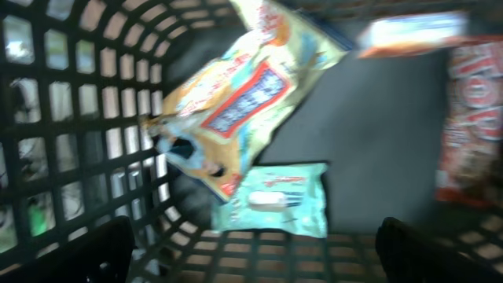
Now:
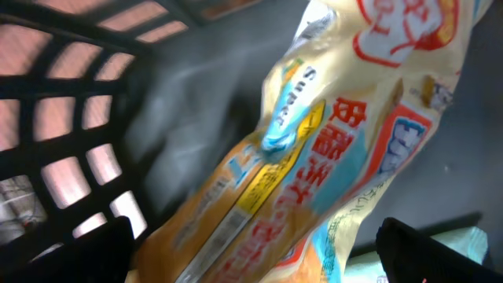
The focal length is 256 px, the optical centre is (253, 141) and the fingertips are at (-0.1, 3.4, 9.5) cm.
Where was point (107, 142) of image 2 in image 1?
[161, 64]
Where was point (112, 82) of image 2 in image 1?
[173, 38]
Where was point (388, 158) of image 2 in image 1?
[264, 83]
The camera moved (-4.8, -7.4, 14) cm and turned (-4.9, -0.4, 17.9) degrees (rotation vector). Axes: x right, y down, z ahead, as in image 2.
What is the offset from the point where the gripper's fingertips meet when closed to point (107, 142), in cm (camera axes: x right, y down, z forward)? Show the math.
Match in image 1: (161, 64)
Lens distortion: small
With the camera's turn undone = (161, 64) rotated by (4.9, 0.4, -17.9) degrees = (138, 73)
Disparity in y = 73 − 142 = -69 px
Pixels from centre = 73 − 141 = -68 px
Depth = (focal length × move down − pixels from centre × move ahead) ÷ disparity = (256 × (-7.4) − (-68) × 14) ÷ (-69) = (-1894.4 − (-952)) ÷ (-69) = -942.4 ÷ (-69) = 13.7 cm
Right of the camera = (x − centre x) × depth ÷ focal length = (107 − 253) × 13.7 ÷ 256 = -7.8 cm
Down from the camera = (y − centre y) × depth ÷ focal length = (142 − 141) × 13.7 ÷ 256 = 0.1 cm
From the fingertips = (right, down, depth) − fingertips = (-7.8, 0.1, 13.7) − (-0.1, 3.4, 9.5) = (-7.7, -3.3, 4.2) cm
Would closing now pinch that exact spot? no
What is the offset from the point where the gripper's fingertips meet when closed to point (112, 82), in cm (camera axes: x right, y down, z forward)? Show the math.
Match in image 1: (173, 38)
Lens distortion: small
With the camera's turn undone = (173, 38) rotated by (4.9, 0.4, -17.9) degrees = (140, 43)
Disparity in y = 43 − 82 = -39 px
Pixels from centre = 43 − 141 = -98 px
Depth = (focal length × move down − pixels from centre × move ahead) ÷ disparity = (256 × (-7.4) − (-98) × 14) ÷ (-39) = (-1894.4 − (-1372)) ÷ (-39) = -522.4 ÷ (-39) = 13.4 cm
Right of the camera = (x − centre x) × depth ÷ focal length = (112 − 253) × 13.4 ÷ 256 = -7.4 cm
Down from the camera = (y − centre y) × depth ÷ focal length = (82 − 141) × 13.4 ÷ 256 = -3.1 cm
From the fingertips = (right, down, depth) − fingertips = (-7.4, -3.1, 13.4) − (-0.1, 3.4, 9.5) = (-7.3, -6.5, 3.9) cm
Would closing now pinch that exact spot? no
